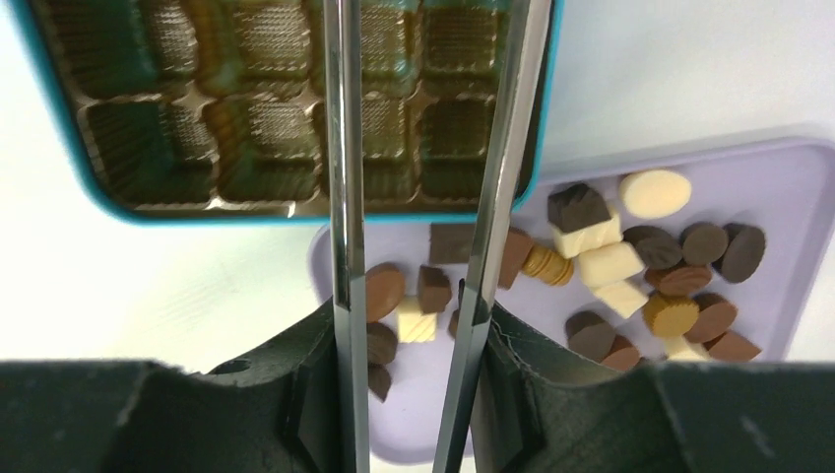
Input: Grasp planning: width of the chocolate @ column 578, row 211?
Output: About 1.2 inches.
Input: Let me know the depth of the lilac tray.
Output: About 9.6 inches.
